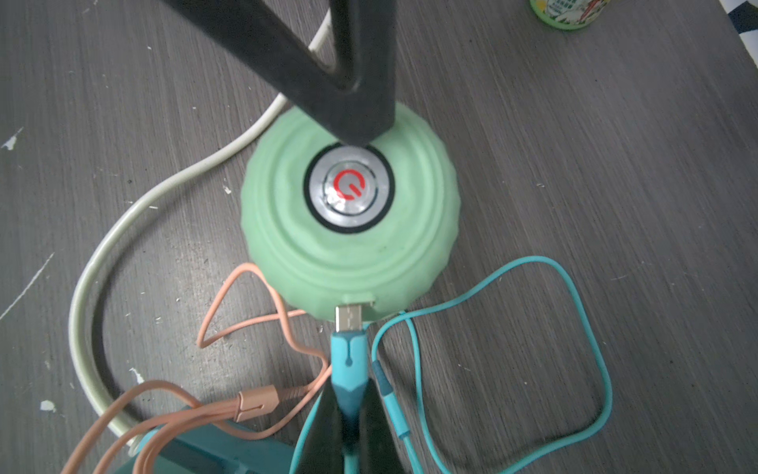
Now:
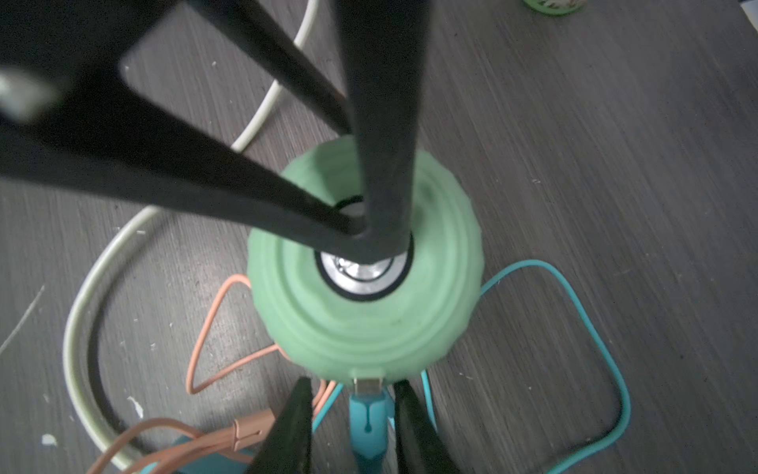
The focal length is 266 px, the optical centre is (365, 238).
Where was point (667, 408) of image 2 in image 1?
[655, 409]
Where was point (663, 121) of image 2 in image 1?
[662, 137]
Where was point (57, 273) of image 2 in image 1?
[67, 241]
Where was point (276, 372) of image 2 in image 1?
[279, 353]
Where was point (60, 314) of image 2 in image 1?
[68, 282]
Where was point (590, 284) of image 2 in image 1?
[587, 287]
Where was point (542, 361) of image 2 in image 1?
[538, 357]
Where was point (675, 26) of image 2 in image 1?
[677, 49]
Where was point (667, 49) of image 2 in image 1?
[668, 70]
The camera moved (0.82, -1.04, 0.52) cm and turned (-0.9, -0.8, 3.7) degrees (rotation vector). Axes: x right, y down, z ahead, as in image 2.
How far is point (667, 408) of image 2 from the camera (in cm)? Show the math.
Match in image 1: (655, 409)
Lens distortion: small, but non-square pixels can throw off triangulation
Estimated depth ≈ 16.7 cm
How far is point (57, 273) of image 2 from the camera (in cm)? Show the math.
Match in image 1: (67, 241)
Lens distortion: small
With the camera's turn undone = (67, 241) rotated by (0.9, 0.8, -3.7) degrees = (76, 256)
Parallax in x = 76 - 57 = 19 px
Pixels from centre = 76 - 365 = -289 px
Depth = (focal length × move right - pixels from centre × move ahead) / parallax = (266 × 0.82 - (-289) × 0.52) / 19 = (218.12 - (-150.28)) / 19 = 368.4 / 19 = 19.4 cm
